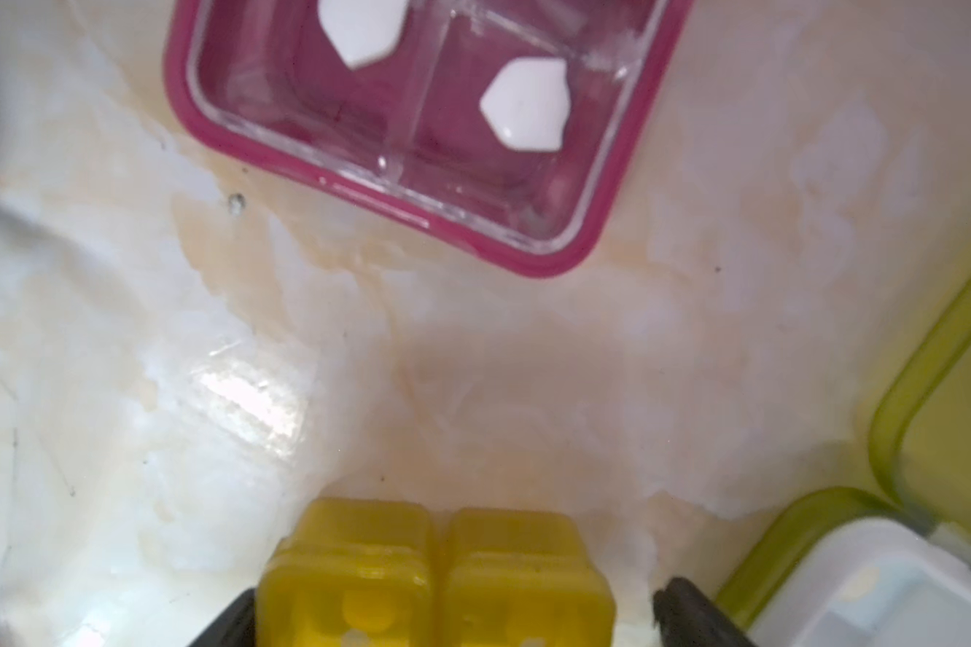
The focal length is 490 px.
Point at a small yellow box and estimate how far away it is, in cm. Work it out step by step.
Pixel: (345, 608)
Opposite edges: (256, 641), (431, 641)
Size in pixels = 431 - 256 = 175 px
True size ≈ 2.7 cm
Distance from the camera = focal length × true size / size in pixels = 490 × 2.7 / 175 = 7.6 cm
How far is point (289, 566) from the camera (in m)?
0.076
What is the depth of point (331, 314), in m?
0.093
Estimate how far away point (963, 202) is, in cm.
9.2
